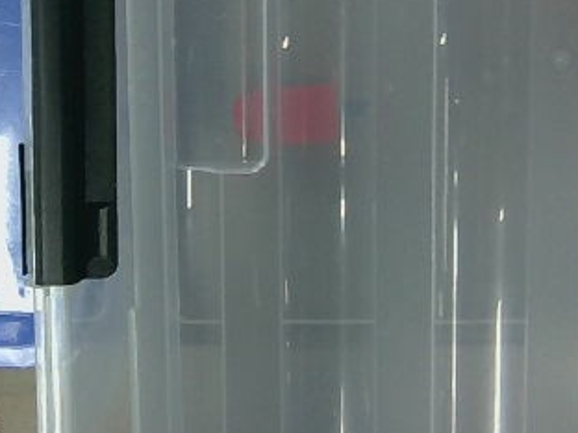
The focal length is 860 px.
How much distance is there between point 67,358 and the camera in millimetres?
345

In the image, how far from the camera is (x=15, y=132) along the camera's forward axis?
0.491 metres

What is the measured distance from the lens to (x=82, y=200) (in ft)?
1.093

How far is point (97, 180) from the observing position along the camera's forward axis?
1.100ft

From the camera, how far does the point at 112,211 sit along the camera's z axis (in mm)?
341

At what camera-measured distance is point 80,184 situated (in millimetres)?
332

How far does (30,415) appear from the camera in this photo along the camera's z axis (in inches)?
20.55

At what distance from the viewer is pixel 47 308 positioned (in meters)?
0.337

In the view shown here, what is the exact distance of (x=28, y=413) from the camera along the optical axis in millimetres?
522
